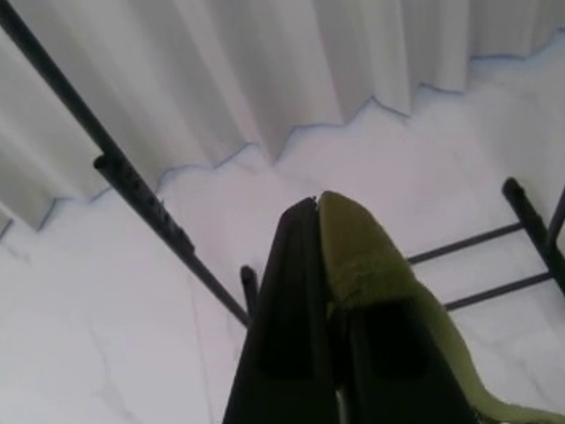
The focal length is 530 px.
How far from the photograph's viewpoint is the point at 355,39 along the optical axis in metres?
1.40

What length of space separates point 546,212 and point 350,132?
1.924 feet

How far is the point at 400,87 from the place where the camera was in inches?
58.35

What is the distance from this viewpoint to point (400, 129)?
1542 millimetres

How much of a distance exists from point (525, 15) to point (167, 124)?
102.8cm

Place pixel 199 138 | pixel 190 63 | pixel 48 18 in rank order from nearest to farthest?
pixel 48 18
pixel 190 63
pixel 199 138

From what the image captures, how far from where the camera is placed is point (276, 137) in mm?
1556

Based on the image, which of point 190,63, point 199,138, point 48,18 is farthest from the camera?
point 199,138

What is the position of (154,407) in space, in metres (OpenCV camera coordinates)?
(-0.316, 0.486, 1.265)

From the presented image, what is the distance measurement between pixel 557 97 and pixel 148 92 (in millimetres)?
1136

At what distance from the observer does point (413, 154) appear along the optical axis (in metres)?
1.48

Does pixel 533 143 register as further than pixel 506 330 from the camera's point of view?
Yes

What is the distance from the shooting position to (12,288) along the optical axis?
5.159 ft

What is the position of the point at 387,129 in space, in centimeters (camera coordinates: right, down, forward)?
(31.4, -24.5, 155.3)

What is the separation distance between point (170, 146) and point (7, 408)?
2.804ft

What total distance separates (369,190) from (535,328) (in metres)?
0.55

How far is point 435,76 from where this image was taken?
1.53 metres

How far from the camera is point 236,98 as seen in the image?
1.41m

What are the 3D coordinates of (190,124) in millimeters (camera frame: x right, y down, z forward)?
(-256, -243, 1450)

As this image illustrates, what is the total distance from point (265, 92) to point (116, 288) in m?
0.70

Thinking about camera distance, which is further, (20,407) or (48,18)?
(20,407)

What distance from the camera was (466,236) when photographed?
4.307 ft

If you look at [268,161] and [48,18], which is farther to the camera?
[268,161]
